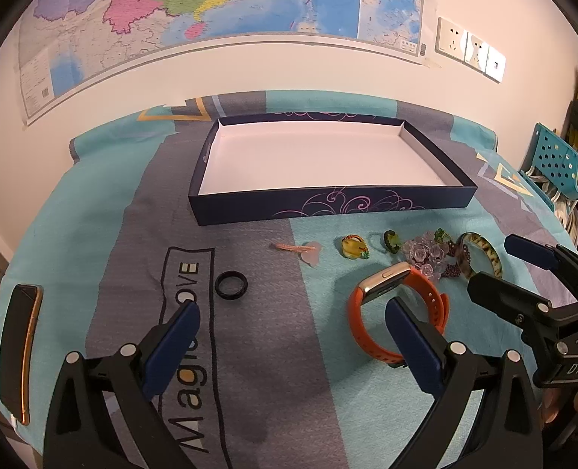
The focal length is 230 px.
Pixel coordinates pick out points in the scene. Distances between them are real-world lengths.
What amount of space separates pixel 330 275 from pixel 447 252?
0.113 metres

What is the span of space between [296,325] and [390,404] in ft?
0.258

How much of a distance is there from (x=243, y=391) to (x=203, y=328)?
0.154 ft

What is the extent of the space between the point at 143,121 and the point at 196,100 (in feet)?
0.360

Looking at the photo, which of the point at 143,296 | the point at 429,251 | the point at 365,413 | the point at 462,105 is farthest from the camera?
the point at 462,105

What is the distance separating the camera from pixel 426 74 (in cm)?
32.9

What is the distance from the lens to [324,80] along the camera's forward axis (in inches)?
13.60

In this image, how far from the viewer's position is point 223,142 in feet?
0.947

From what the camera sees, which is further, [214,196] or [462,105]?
[462,105]

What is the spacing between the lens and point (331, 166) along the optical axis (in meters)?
0.252

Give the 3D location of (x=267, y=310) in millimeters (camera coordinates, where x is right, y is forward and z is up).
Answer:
(-14, 141, -48)

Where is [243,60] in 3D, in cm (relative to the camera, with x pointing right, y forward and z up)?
(-7.7, 30.3, 29.4)

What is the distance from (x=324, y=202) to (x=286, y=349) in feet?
0.384

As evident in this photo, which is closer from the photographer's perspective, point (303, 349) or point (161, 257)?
point (303, 349)

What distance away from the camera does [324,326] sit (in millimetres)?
134

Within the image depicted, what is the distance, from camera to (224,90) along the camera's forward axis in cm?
33.7

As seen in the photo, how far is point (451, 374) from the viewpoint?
1.96 inches

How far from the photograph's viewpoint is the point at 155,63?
0.269m

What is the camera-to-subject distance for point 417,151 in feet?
0.972

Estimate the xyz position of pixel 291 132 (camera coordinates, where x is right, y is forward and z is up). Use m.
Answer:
(0.003, 0.309, 0.147)

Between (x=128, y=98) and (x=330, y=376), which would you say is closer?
(x=330, y=376)

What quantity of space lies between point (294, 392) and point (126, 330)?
118 millimetres

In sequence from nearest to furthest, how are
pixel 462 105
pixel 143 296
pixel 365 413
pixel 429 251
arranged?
pixel 365 413 < pixel 143 296 < pixel 429 251 < pixel 462 105
